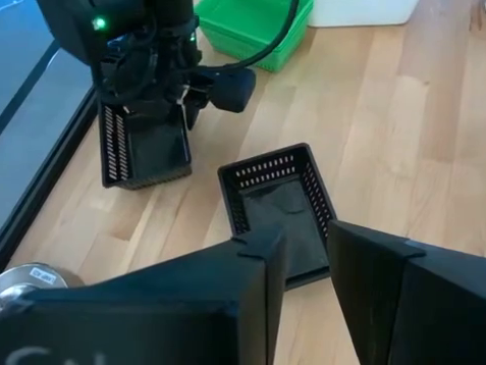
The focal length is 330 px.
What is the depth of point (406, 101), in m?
0.485
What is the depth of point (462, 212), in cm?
41.5
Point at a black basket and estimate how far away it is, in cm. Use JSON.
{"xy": [277, 203], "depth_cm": 42.1}
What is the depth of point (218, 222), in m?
0.425
